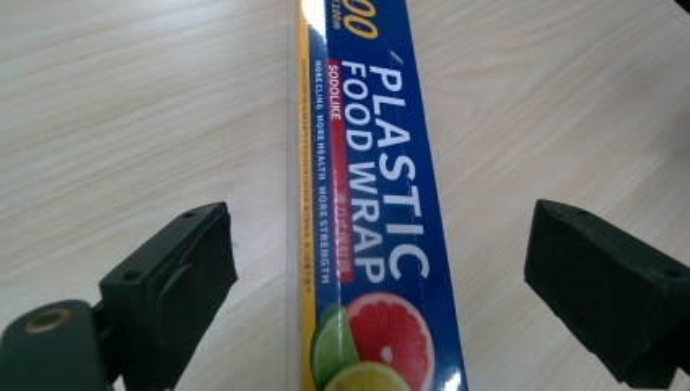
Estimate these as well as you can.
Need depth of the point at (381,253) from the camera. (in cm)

About 10.8 cm from the camera.

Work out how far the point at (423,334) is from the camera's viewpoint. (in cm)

It's roughly 10.3 cm from the lens.

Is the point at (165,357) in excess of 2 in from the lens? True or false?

True.

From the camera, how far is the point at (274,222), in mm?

Approximately 165 mm.

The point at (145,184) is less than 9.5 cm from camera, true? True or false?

False.

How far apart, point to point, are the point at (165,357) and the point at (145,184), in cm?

Close to 11.6 cm.

